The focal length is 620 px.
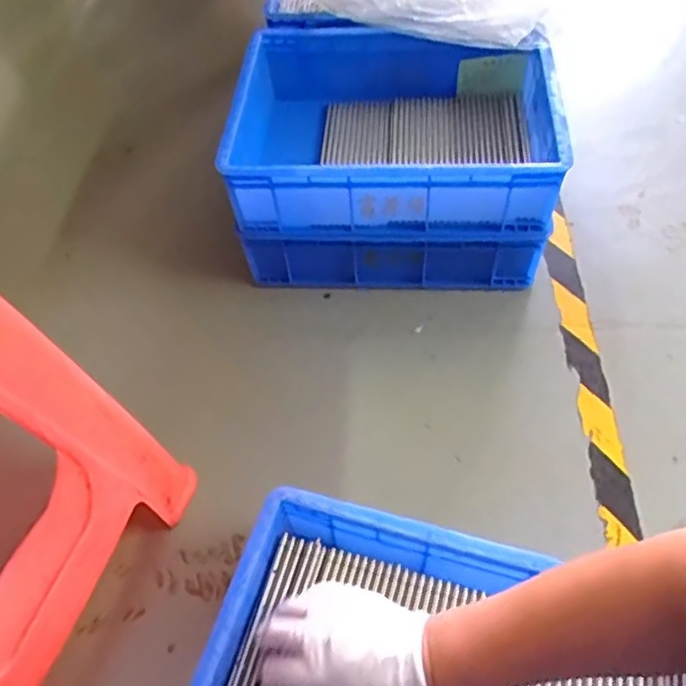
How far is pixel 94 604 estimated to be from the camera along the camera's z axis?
25.47 inches

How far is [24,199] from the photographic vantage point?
3.291 feet

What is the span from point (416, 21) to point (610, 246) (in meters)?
0.391

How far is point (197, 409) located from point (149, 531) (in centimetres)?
21.4

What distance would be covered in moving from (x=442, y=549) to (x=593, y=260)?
0.468 meters

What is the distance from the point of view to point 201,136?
898mm

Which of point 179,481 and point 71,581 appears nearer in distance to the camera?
point 71,581

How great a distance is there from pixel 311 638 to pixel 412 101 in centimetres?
72.8

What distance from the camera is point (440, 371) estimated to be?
77.3 centimetres

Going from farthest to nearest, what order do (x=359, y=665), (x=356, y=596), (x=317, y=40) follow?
(x=317, y=40) → (x=356, y=596) → (x=359, y=665)

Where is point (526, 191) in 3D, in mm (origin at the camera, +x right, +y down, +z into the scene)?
(203, -168, 687)

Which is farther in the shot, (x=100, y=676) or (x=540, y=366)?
(x=540, y=366)

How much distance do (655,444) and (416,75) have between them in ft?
1.859

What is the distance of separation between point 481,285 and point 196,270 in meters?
0.389

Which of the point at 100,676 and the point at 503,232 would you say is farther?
the point at 503,232

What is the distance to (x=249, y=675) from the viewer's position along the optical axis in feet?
1.722

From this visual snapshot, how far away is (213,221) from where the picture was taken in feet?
2.775

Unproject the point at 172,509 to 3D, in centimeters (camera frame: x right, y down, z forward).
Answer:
(-18.5, 18.1, 67.3)

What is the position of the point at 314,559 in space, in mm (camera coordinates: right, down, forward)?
(-27, 204, 584)

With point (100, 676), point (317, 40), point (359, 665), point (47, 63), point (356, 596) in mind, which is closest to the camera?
point (359, 665)

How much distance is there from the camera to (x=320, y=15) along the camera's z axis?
0.831m

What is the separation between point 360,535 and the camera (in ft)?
1.936

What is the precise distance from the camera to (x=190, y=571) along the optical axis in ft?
2.147
